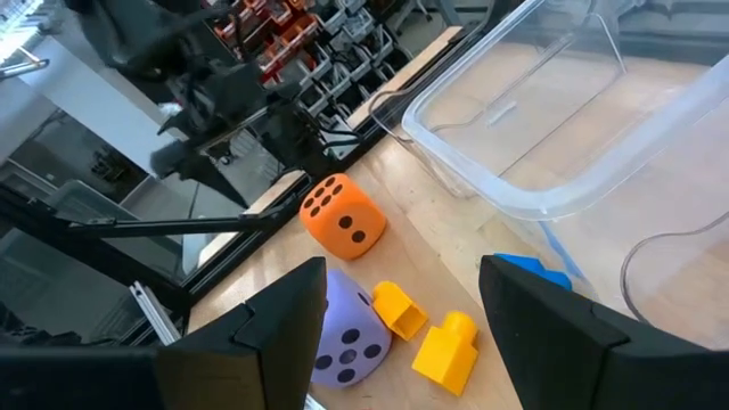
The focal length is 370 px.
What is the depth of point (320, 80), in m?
2.12
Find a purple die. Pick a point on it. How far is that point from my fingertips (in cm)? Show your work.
Where the fingertips would meet: at (401, 270), depth ≈ 10.9 cm
Purple die: at (355, 334), depth ≈ 31.9 cm
Forward = object depth - fingertip depth = 31.9 - 10.9 = 21.0 cm
Right of the fingertips ≈ -1.9 cm
Down from the fingertips ≈ 9.1 cm
Distance = sqrt(forward^2 + right^2 + down^2) = sqrt(21.0^2 + (-1.9)^2 + 9.1^2) = 23.0 cm
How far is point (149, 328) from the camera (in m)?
0.69
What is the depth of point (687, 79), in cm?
33.5
